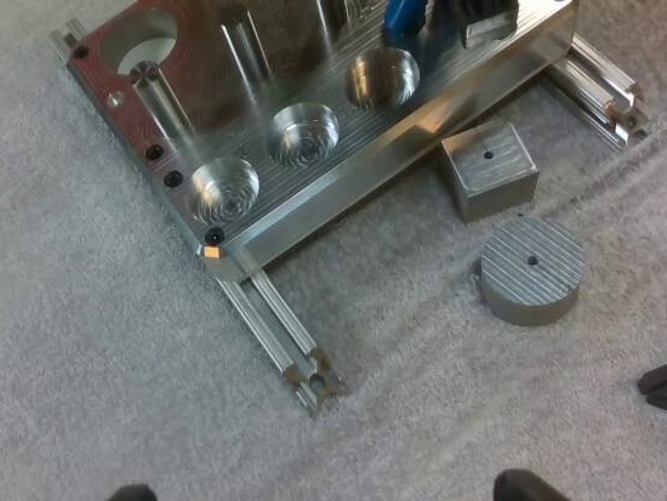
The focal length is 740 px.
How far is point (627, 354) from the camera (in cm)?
37.2
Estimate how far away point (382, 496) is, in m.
0.370
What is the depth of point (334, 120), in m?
0.395
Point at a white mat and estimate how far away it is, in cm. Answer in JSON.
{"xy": [38, 365], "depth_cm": 44.2}
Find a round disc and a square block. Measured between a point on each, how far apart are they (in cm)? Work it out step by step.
Round disc: pixel (532, 271), depth ≈ 36.9 cm
Square block: pixel (488, 170), depth ≈ 39.5 cm
Gap across the image ≈ 5.7 cm
Depth gap = 39.5 - 36.9 = 2.6 cm
Straight-line distance = √(gap across the image² + depth gap²) = √(5.7² + 2.6²) = 6.3 cm
